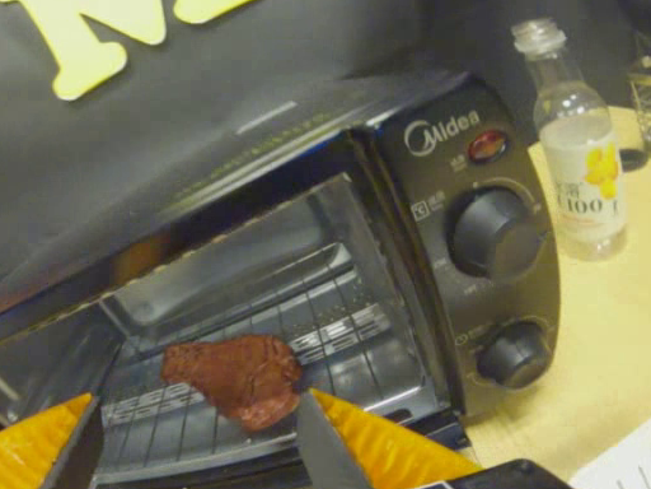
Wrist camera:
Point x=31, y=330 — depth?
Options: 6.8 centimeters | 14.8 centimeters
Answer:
14.8 centimeters
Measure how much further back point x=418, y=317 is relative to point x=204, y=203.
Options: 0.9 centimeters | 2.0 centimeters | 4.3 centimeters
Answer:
4.3 centimeters
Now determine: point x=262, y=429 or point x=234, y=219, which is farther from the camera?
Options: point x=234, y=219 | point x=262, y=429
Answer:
point x=262, y=429
